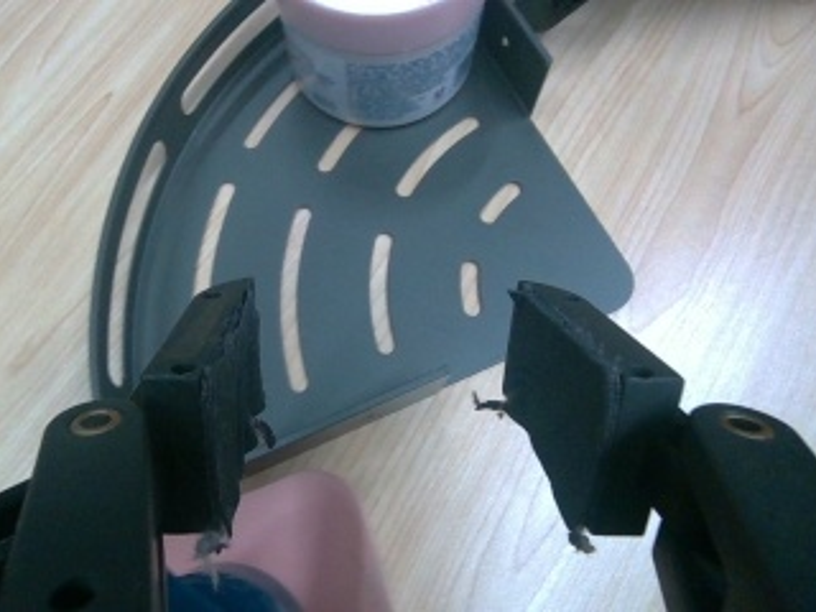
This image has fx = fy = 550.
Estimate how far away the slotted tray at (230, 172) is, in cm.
25.0
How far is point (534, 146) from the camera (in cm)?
26.1
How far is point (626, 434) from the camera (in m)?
0.073
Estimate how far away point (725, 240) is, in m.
0.242
